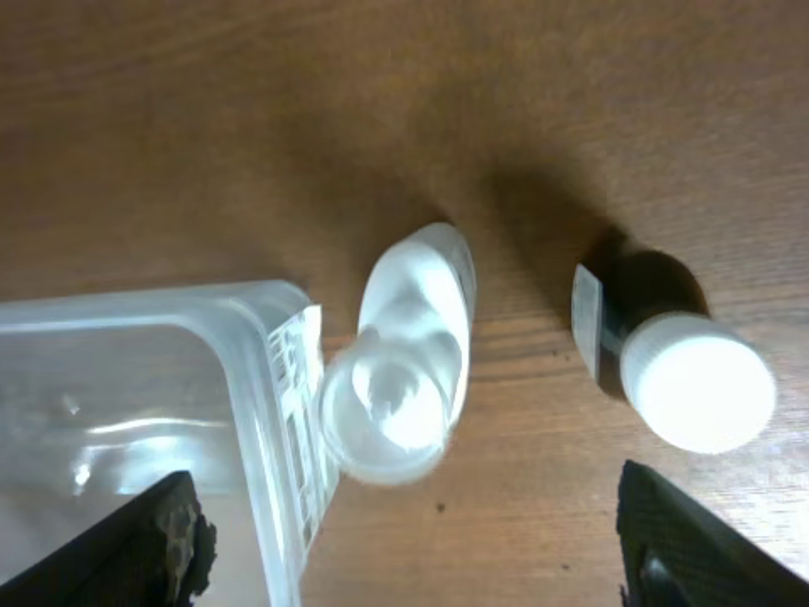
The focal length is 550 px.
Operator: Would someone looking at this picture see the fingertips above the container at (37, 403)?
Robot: No
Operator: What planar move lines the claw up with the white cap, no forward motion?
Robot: 74mm to the right, 0mm up
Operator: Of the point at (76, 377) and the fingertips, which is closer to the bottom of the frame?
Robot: The fingertips
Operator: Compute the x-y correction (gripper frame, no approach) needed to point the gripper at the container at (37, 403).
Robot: 199mm to the left, 110mm down
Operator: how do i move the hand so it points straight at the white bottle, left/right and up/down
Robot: 2mm to the right, 6mm up
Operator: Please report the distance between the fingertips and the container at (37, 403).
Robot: Approximately 292mm
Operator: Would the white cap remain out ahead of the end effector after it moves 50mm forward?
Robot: No
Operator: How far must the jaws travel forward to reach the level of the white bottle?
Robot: Approximately 24mm
